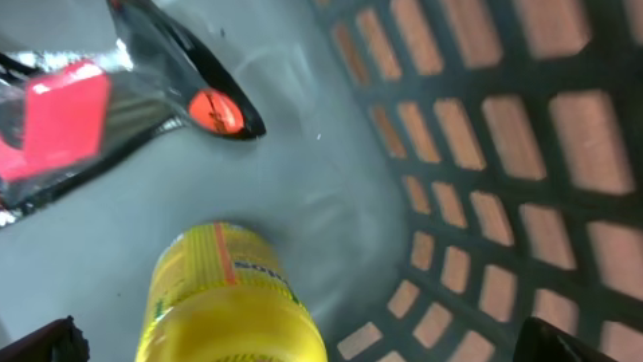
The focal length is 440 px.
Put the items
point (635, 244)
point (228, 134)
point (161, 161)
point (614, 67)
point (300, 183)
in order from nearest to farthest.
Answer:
point (614, 67) → point (635, 244) → point (228, 134) → point (161, 161) → point (300, 183)

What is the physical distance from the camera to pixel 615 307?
121 mm

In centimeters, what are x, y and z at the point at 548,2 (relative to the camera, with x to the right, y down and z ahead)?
(4.7, -3.7, 9.3)

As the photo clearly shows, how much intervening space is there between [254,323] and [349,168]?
0.347ft

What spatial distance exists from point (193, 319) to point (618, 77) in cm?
11.6

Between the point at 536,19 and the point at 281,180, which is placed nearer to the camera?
the point at 536,19

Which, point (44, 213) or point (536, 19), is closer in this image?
point (536, 19)

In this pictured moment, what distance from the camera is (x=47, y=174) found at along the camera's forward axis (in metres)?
0.17

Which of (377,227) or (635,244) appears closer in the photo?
(635,244)

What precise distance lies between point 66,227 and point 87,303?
3.7 cm

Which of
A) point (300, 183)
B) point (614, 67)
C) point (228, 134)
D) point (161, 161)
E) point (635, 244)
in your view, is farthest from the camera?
point (300, 183)

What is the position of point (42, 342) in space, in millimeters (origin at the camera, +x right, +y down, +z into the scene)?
(-53, 31, 79)

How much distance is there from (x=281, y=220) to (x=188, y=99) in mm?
77

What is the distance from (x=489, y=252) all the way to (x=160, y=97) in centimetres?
13.7

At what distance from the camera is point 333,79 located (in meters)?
0.19

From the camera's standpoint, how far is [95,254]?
18.7 cm

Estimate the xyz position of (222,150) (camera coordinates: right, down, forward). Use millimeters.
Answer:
(-45, -14, 194)

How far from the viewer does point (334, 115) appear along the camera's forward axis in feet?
0.66

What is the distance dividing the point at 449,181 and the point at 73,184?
154 mm

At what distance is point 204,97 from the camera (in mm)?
156

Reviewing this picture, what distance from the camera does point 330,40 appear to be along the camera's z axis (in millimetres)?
182

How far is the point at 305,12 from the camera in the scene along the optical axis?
18.2 centimetres

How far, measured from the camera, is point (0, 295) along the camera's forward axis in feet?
0.59
